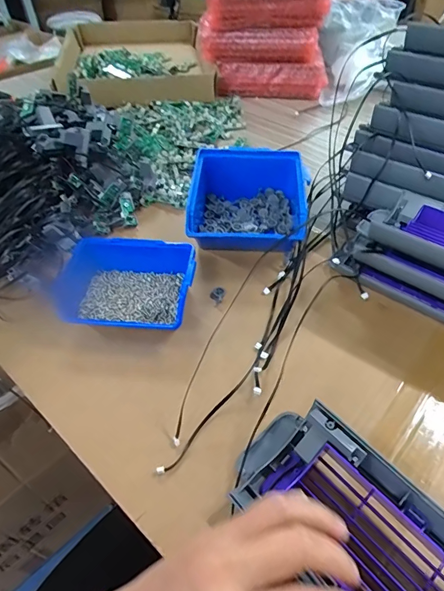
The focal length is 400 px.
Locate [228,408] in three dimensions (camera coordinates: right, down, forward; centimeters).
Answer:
(0.5, 8.7, 30.4)

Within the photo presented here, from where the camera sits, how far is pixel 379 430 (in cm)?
29.2

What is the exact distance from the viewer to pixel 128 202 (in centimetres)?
45.9

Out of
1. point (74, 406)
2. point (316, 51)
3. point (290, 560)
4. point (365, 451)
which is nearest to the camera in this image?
point (290, 560)

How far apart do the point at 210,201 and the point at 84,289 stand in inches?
7.36

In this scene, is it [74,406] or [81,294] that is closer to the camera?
[74,406]

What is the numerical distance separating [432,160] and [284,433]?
0.922ft

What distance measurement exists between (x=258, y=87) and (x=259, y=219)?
40.0 cm

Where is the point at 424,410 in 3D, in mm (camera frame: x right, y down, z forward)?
(157, 89, 299)

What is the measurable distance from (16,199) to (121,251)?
0.420 ft

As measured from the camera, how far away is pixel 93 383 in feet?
1.081

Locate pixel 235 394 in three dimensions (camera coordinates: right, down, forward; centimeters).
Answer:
(1.1, 7.7, 30.8)

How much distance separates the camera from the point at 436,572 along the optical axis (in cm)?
21.7

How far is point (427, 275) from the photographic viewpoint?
344 mm

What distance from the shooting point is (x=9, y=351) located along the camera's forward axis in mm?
342

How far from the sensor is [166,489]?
10.57 inches

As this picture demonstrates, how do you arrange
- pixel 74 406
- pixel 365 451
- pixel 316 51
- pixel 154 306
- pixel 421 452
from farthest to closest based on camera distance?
pixel 316 51, pixel 154 306, pixel 74 406, pixel 421 452, pixel 365 451

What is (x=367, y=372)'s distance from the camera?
32.3 centimetres

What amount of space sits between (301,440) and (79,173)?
0.382 metres

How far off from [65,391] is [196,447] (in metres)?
0.121

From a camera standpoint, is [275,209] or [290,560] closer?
[290,560]

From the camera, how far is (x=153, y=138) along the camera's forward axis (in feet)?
1.890

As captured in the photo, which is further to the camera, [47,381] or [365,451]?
[47,381]
